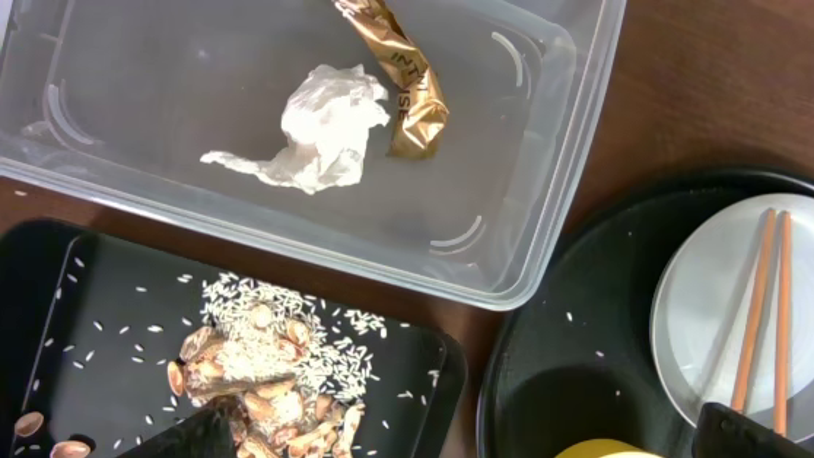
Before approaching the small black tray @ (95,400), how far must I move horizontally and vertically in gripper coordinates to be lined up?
24.3 centimeters left, 14.2 centimeters down

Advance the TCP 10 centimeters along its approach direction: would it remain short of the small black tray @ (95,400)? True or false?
True

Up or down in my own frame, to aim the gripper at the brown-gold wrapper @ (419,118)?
Up

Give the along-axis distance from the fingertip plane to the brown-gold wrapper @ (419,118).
22.5 centimeters

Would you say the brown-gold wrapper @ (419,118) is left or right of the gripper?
Left

